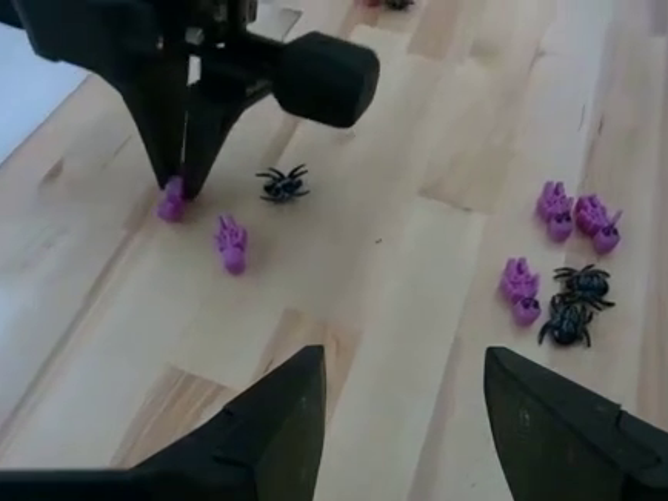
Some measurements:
Prompt: If the end effector should aim straight at the black spider at (283, 186), what in-plane move is needed? No need to be exact. Write numbers in words.
Response: left by six centimetres / up by one centimetre

Prompt: Suppose you drive the end effector forward by 10 centimetres. Would you still come up short of the black spider at (283, 186)? Return a boolean.
Response: true

